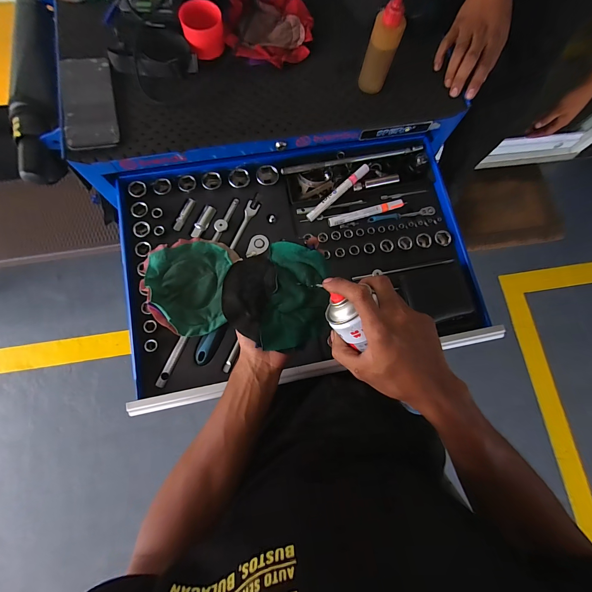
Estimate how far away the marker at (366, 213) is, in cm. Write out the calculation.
Opposite edges: (328, 223), (404, 202)
Actual size parallel to the image plane ≈ 14.5 cm
Apparent size = √((404 - 328)² + (223 - 202)²) = 79 px
Focal length ≈ 300 px
Depth = focal length · actual size / apparent size = 300 · 14.5 / 79 = 55.1 cm
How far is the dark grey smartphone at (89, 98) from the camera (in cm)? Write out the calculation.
Opposite edges: (82, 59), (92, 149)
Actual size parallel to the image plane ≈ 14.5 cm
Apparent size = √((92 - 82)² + (149 - 59)²) = 91 px
Depth = focal length · actual size / apparent size = 300 · 14.5 / 91 = 47.8 cm
